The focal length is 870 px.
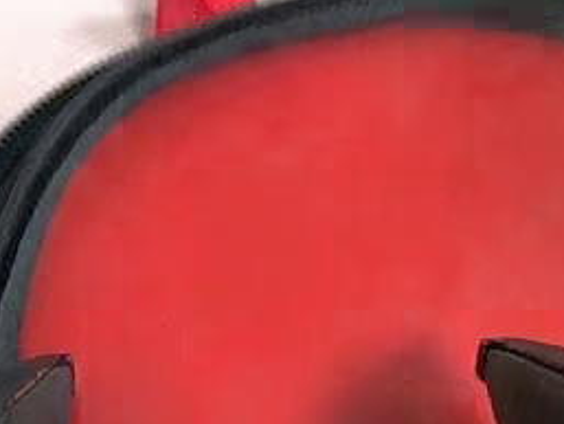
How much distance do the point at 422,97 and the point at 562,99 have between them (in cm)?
2.4

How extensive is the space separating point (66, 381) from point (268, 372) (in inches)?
1.08

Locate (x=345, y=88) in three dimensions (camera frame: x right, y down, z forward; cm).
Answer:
(1.0, -1.9, 14.3)

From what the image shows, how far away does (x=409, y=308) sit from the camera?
0.402 feet

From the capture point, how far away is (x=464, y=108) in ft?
0.478

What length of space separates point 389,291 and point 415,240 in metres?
0.010

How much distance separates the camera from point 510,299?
0.126 m

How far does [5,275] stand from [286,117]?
51 mm

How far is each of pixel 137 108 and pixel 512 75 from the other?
63 mm

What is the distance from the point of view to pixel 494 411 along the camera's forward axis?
105 mm

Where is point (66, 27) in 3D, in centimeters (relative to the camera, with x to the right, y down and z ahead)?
(-4.0, -3.4, 16.1)

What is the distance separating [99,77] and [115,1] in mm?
37

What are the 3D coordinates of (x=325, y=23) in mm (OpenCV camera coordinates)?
(7, -31, 148)

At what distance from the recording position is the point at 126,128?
129 mm

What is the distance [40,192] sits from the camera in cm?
11.9

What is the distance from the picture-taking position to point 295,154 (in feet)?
0.442

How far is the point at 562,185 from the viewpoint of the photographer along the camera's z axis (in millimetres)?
140

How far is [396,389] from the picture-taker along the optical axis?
113 mm
